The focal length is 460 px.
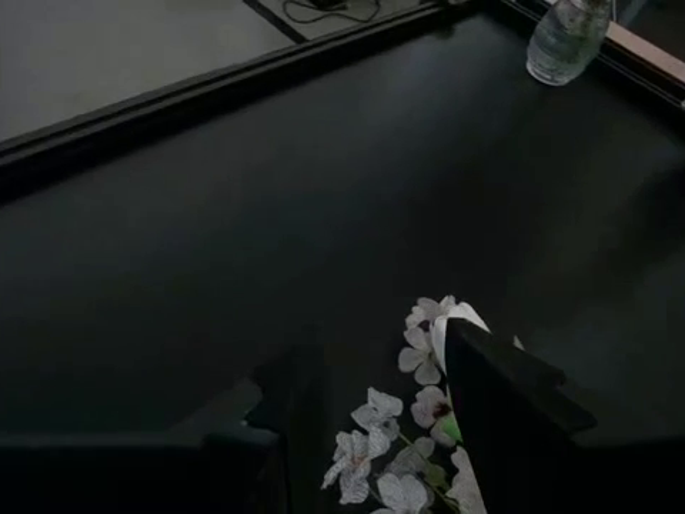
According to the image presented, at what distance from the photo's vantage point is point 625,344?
33.7 cm

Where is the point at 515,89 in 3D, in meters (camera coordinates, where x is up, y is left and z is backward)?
(0.191, -0.198, -0.523)

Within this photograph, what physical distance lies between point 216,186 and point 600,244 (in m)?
0.325

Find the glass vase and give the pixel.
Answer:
(568, 34)

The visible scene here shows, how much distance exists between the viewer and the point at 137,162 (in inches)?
14.15

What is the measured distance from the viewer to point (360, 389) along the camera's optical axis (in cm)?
28.1

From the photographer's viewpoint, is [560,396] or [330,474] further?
[330,474]

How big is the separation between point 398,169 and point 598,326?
0.667ft

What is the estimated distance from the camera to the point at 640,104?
553 mm

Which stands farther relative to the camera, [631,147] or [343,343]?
[631,147]

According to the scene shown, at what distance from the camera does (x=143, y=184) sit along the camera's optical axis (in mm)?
347

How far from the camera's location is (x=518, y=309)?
0.339 metres

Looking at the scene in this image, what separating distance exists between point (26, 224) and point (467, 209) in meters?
0.328

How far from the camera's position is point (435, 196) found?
0.395 m

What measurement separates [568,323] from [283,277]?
0.213 meters

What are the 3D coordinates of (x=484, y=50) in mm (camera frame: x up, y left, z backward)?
(252, -174, -562)

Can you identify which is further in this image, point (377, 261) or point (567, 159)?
point (567, 159)

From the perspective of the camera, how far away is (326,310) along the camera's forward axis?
31.0 cm
